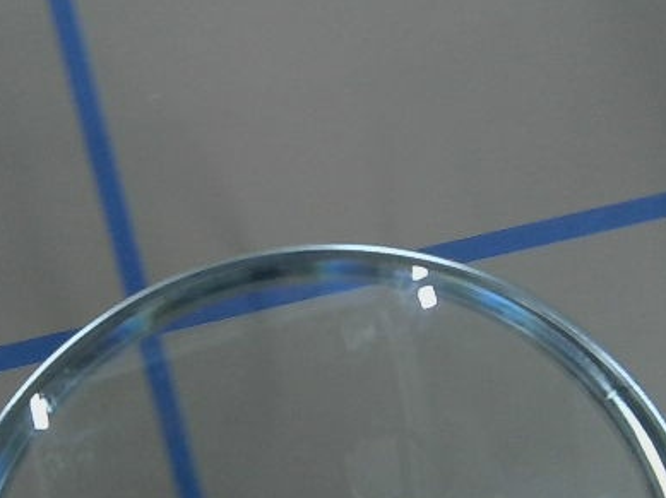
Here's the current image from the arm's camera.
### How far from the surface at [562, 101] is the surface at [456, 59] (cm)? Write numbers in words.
Five centimetres

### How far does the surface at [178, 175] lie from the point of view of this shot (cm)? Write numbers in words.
Thirty-three centimetres

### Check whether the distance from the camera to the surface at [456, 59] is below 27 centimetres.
No

